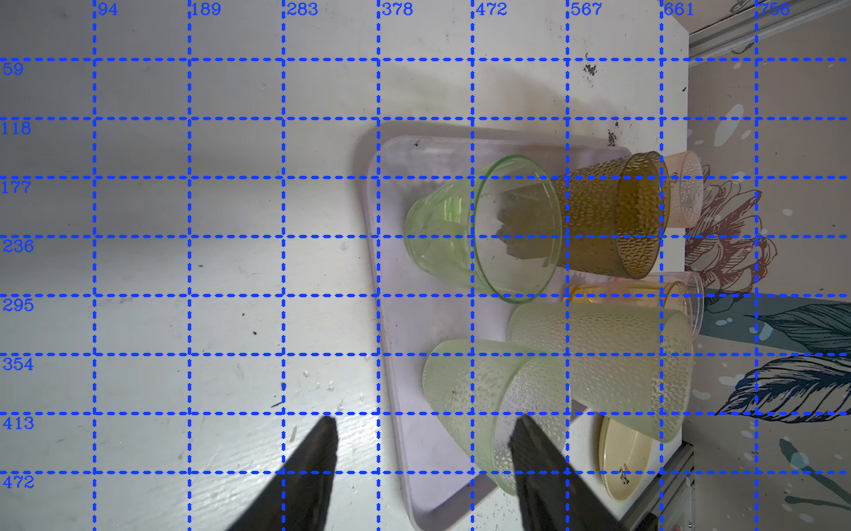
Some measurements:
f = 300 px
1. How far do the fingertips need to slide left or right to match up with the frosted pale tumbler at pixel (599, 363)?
Right by 11.7 cm.
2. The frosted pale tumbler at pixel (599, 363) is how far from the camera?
Roughly 19.6 cm.
